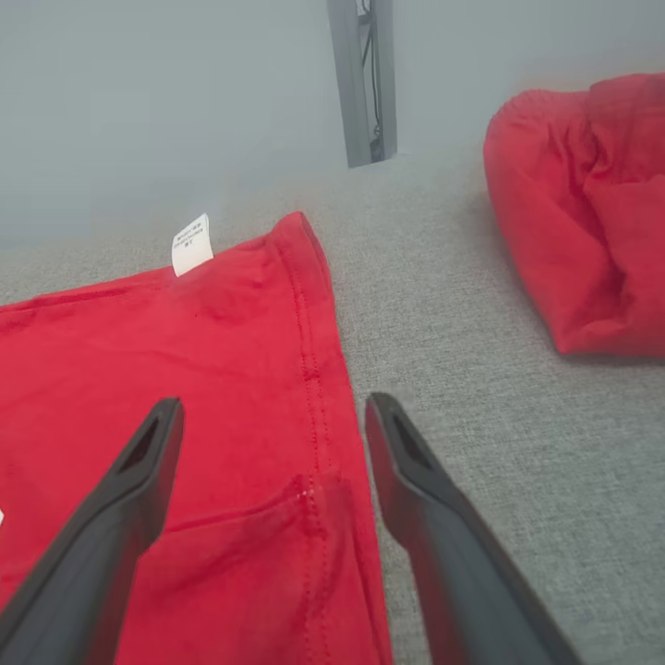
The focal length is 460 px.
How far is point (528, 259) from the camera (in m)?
0.193
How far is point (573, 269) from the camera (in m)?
0.180
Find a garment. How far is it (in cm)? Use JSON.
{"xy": [139, 368], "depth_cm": 22.1}
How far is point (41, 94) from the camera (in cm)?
55.6
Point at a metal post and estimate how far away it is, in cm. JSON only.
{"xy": [354, 83], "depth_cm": 55.5}
